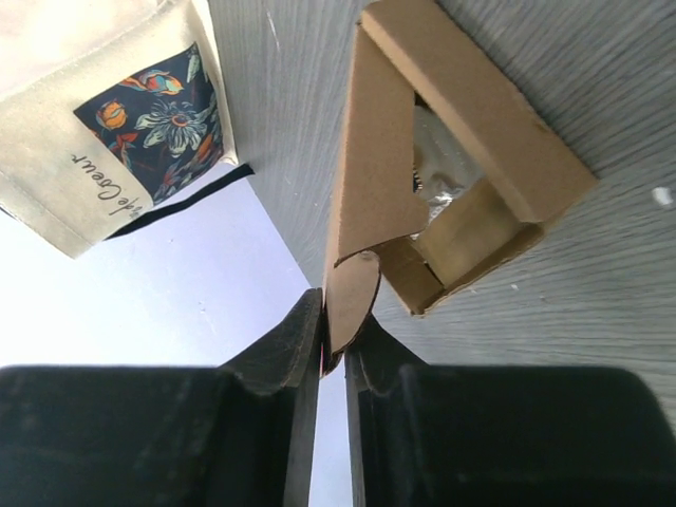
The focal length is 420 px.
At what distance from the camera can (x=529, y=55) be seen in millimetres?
114

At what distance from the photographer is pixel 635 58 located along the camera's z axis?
0.301ft

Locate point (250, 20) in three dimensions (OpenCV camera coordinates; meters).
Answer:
(-0.063, -0.164, 0.290)

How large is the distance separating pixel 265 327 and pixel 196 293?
127mm

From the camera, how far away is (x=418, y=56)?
119 mm

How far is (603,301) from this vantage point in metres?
0.14

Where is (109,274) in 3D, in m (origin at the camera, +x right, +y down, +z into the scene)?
(-0.372, 0.034, 0.663)

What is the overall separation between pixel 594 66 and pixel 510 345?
5.58 inches

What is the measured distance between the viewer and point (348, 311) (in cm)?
10.4

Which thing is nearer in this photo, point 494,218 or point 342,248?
point 342,248

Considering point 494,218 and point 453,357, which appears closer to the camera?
point 494,218

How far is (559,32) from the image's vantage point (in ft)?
0.34

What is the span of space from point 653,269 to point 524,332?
8.0 centimetres

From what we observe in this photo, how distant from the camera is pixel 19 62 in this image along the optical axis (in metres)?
0.35

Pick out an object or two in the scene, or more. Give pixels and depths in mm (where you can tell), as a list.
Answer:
- paper box (465, 158)
- tote bag (116, 137): 408 mm

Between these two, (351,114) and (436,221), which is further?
(436,221)

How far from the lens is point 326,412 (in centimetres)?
69.8

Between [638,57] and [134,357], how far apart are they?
71.3 cm
